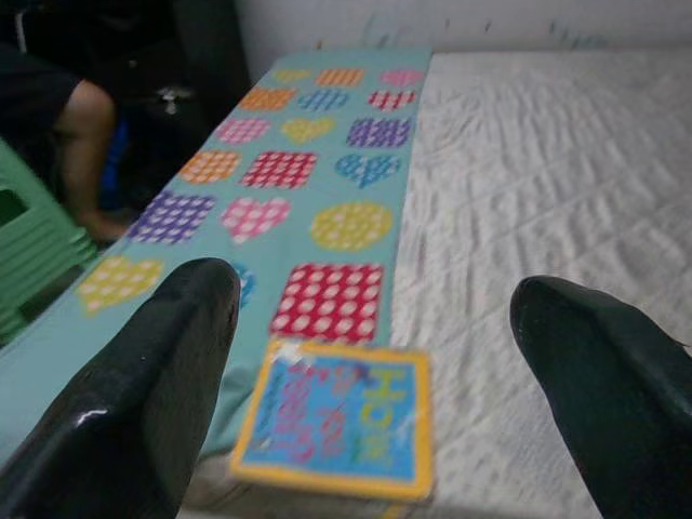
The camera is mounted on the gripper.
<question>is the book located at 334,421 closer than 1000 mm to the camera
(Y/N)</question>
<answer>Y</answer>
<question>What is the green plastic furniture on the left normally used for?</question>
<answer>Sitting on</answer>
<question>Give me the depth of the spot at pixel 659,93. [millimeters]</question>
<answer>1023 mm</answer>
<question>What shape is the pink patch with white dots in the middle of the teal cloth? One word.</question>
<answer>Heart</answer>
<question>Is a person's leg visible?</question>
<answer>Yes, at the left</answer>
